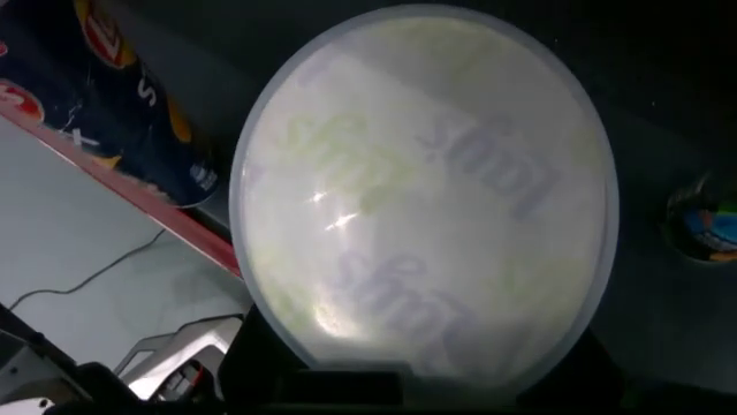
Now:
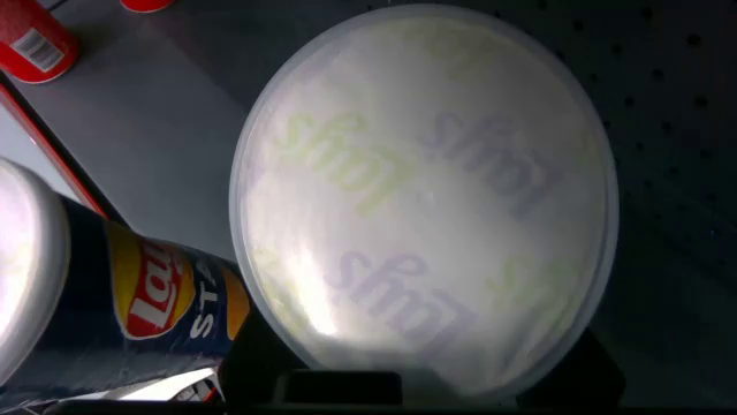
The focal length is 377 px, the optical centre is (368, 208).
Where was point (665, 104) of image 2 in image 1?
out of view
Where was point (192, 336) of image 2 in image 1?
[140, 96]
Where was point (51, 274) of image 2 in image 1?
out of view
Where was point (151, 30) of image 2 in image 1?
out of view
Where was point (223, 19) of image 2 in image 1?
out of view
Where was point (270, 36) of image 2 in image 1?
out of view
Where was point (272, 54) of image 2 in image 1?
out of view
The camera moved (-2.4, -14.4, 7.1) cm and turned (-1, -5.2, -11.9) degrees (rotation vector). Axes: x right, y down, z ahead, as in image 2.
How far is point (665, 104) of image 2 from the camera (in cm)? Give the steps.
Match in image 1: out of view, so can't triangulate
Depth ≈ 20.7 cm
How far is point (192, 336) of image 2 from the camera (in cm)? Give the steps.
Match in image 1: (140, 96)
Lens distortion: small
With the camera's turn undone = (140, 96) rotated by (1, 5.2, 11.9) degrees = (210, 55)
Shift in y = 55 - 336 = -281 px
Pixels from centre = 55 - 208 = -153 px
Depth = (focal length · move down - pixels from centre · move ahead) / shift = (377 · (-14.4) - (-153) · 7.1) / (-281) = (-5428.8 - (-1086.3)) / (-281) = -4342.5 / (-281) = 15.5 cm
